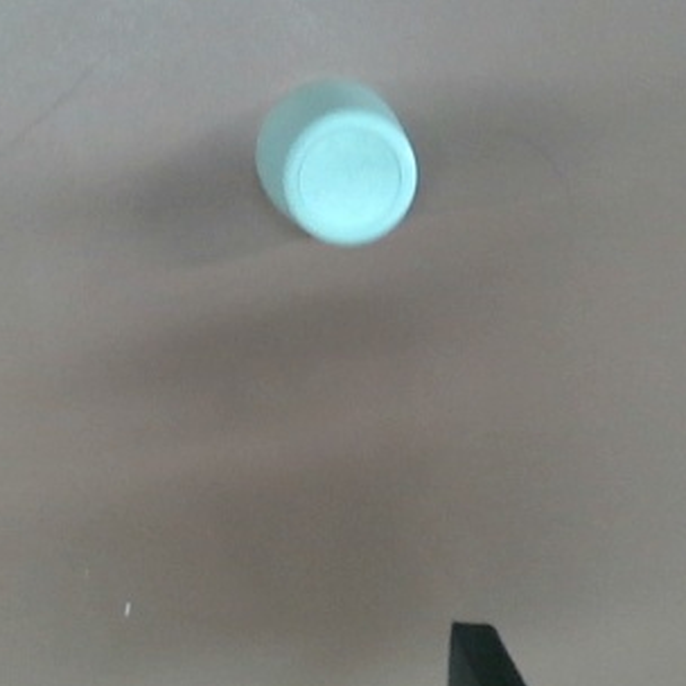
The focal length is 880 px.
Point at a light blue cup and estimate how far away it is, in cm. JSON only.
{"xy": [335, 152], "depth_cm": 36.1}
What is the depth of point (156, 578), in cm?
51.9
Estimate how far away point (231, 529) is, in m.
0.510
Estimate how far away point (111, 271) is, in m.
0.460
